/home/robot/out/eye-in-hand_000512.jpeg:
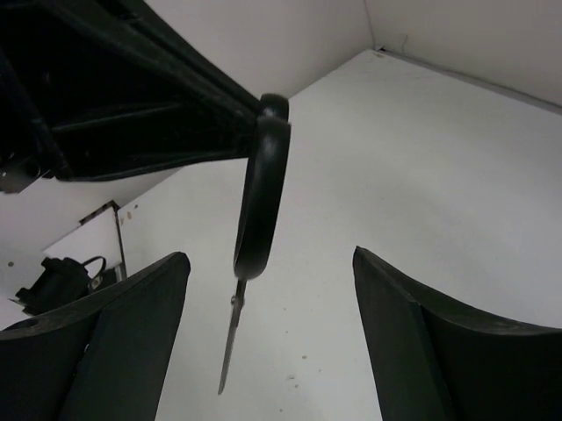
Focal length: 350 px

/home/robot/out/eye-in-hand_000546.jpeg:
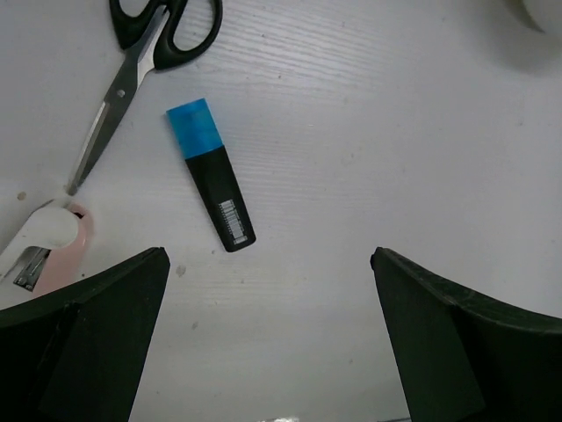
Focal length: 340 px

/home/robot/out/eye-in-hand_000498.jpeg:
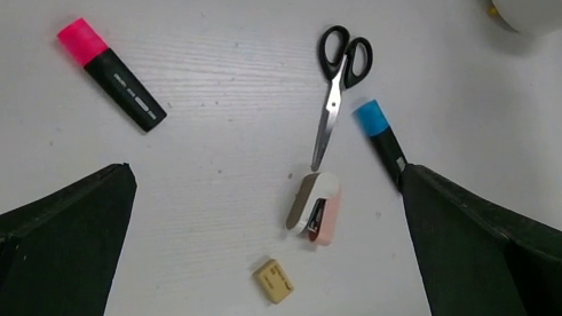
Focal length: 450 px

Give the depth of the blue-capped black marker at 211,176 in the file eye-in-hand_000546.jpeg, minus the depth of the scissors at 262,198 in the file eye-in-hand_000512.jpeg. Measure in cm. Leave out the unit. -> 11.4
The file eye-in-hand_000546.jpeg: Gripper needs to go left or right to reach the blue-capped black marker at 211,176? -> left
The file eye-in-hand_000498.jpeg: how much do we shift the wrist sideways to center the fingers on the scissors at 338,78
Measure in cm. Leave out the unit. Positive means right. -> +6.2
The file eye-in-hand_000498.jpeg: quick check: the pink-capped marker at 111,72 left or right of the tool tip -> left
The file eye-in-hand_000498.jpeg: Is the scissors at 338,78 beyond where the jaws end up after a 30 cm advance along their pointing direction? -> No
